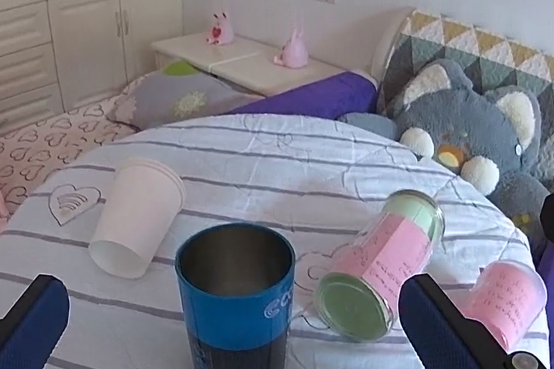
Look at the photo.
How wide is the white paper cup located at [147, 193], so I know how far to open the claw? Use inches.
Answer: The breadth of the white paper cup located at [147, 193] is about 2.4 inches.
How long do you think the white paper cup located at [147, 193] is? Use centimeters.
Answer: The object referred to as the white paper cup located at [147, 193] is roughly 11.0 centimeters long.
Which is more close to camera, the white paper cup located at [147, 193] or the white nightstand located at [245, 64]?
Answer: Depth-wise, of the white paper cup located at [147, 193] and the white nightstand located at [245, 64], the nearer is the white paper cup.
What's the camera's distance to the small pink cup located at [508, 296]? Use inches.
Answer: The small pink cup located at [508, 296] lies at roughly 9.3 inches from the camera.
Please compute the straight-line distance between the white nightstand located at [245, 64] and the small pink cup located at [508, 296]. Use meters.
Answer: The 3D distance between the white nightstand located at [245, 64] and the small pink cup located at [508, 296] comes to 1.437 meters.
